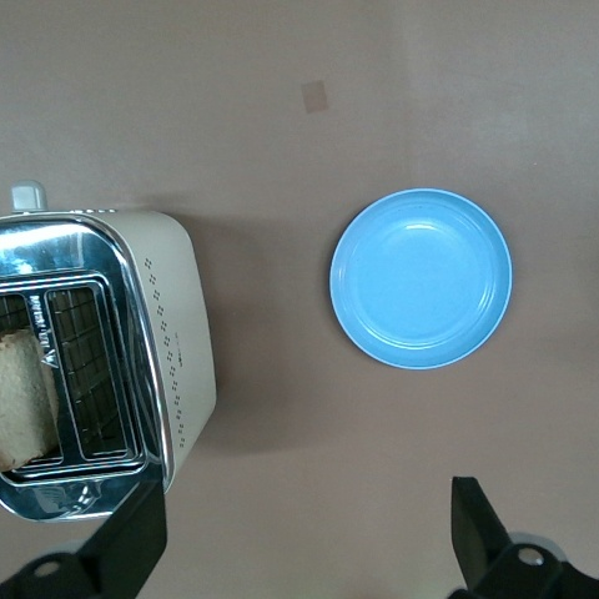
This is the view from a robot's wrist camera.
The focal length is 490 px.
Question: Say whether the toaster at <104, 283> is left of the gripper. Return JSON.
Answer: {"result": true}

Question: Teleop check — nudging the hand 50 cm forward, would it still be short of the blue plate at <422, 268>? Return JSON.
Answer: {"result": false}

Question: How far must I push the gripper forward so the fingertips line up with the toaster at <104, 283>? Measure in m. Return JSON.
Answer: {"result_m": 0.198}

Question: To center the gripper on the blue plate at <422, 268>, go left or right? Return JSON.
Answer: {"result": "right"}

